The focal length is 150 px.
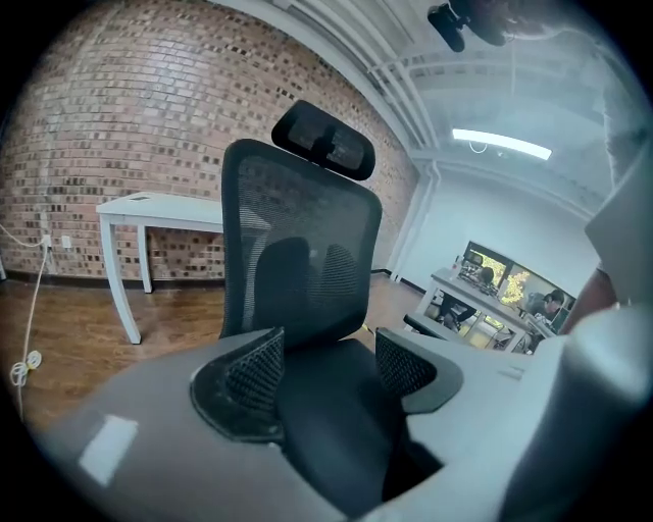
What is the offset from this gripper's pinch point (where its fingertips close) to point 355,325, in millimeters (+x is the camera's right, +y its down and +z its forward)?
(85, 189, 385)

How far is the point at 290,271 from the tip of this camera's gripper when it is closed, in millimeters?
263

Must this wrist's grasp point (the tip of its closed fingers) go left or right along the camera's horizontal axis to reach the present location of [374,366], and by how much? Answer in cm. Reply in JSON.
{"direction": "right", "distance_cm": 14.3}

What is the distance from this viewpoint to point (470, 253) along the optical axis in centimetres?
216.1

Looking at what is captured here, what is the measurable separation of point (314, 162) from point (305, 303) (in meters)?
0.405

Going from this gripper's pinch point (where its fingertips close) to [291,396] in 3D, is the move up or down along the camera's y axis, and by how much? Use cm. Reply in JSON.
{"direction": "down", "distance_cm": 27.8}

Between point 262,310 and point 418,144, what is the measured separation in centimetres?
308.5

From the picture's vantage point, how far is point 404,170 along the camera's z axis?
2.343m

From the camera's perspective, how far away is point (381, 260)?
10.087ft

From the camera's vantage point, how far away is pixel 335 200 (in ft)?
1.392

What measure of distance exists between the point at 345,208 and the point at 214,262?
3.865 ft

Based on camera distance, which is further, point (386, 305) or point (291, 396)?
point (386, 305)

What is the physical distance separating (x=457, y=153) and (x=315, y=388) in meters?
3.161

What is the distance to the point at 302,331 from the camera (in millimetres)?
389

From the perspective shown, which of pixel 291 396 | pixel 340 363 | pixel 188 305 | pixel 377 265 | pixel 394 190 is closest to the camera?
pixel 291 396

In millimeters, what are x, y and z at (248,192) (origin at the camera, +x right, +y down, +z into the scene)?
(-171, -135, 294)

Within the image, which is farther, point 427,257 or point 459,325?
point 427,257

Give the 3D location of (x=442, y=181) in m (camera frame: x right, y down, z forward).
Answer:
(2.195, -1.418, 2.401)

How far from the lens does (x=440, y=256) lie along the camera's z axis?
2.470 metres

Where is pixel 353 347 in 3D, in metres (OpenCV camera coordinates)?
(0.088, 0.320, 0.485)

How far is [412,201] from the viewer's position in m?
2.930

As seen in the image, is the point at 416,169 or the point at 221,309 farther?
the point at 416,169

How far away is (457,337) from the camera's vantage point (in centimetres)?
31.7

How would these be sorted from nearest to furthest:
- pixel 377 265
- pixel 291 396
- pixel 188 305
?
pixel 291 396, pixel 188 305, pixel 377 265

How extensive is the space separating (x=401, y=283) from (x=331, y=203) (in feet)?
9.179

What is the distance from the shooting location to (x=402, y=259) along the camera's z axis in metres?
2.795

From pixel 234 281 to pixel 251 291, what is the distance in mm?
41
